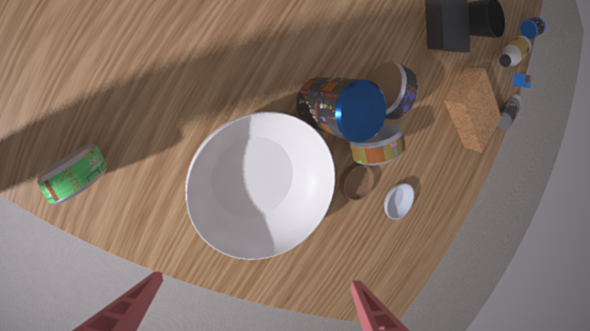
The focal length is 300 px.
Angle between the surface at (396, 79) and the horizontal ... 90°
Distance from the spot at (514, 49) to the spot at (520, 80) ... 12.2 cm
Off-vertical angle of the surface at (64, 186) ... 87°
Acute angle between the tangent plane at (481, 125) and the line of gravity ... 90°
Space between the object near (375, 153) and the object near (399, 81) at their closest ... 0.6 cm
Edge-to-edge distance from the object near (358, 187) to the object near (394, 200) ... 4.4 cm
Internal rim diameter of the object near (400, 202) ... 6.7 cm
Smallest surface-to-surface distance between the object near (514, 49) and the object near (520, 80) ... 4.6 cm
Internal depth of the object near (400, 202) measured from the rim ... 1.8 cm
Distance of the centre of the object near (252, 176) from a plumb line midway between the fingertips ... 9.5 cm
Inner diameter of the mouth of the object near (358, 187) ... 5.7 cm
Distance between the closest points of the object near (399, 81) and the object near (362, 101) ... 3.8 cm
